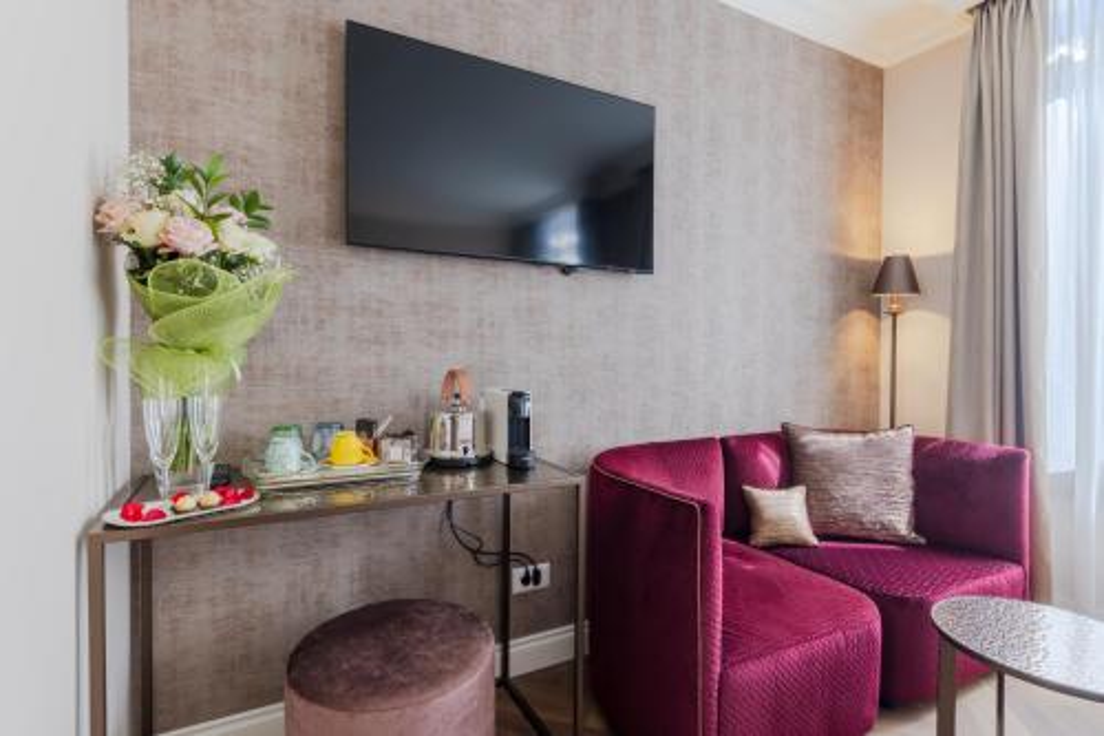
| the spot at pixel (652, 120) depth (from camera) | 2.171 metres |
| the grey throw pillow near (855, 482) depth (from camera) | 2.186 metres |
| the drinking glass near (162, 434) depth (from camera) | 1.336 metres |
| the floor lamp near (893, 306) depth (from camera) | 2.755 metres |
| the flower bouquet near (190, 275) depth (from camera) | 1.285 metres |
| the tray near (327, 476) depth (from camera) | 1.496 metres |
